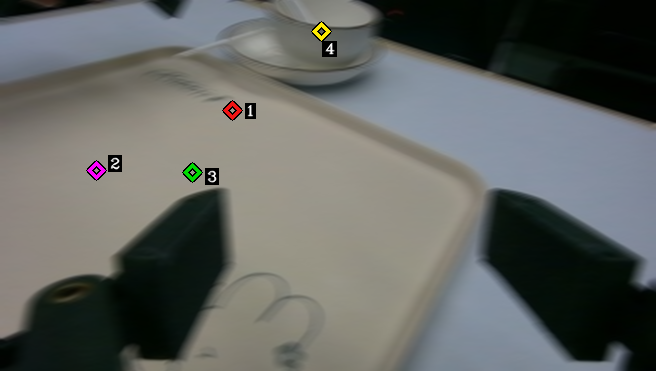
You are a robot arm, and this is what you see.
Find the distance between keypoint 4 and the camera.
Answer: 32.0cm
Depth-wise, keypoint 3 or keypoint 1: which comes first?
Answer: keypoint 3
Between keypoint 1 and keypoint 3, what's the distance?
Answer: 9.2cm
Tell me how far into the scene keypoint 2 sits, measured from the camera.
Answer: 23.9cm
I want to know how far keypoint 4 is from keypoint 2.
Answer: 22.4cm
